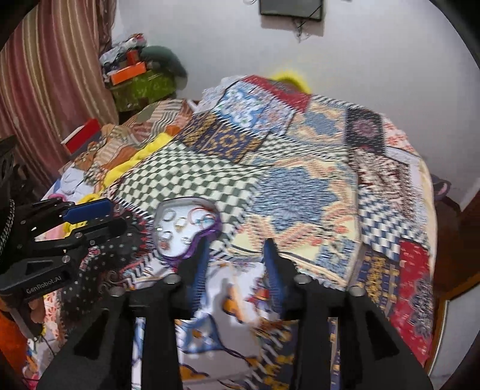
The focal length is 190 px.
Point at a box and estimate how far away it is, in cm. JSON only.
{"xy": [180, 231], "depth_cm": 24.2}
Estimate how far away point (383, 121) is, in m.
0.442
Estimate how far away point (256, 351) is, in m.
0.126
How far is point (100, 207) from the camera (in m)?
0.153
